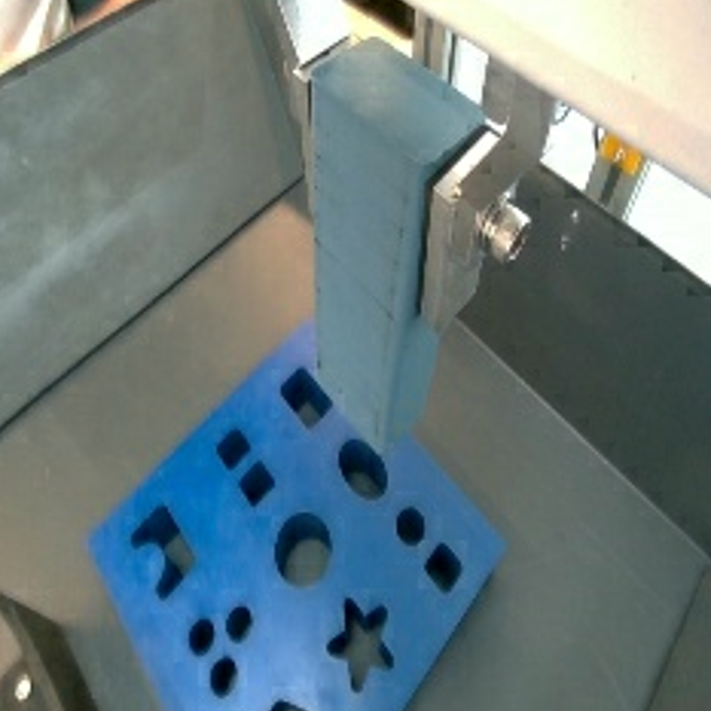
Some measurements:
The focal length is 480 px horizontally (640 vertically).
<question>Does the spot at (181, 328) or the spot at (184, 553) sit farther from the camera?</question>
<answer>The spot at (181, 328)</answer>
<question>Between the spot at (126, 321) and the spot at (285, 547), what's closest to the camera?</question>
<answer>The spot at (285, 547)</answer>
<question>How far off is the spot at (511, 56) from whoever took this picture (cm)?</question>
<answer>8.3cm</answer>
<question>So how far is the spot at (184, 553) from the spot at (260, 572) (cm)?</question>
<answer>8.7cm</answer>
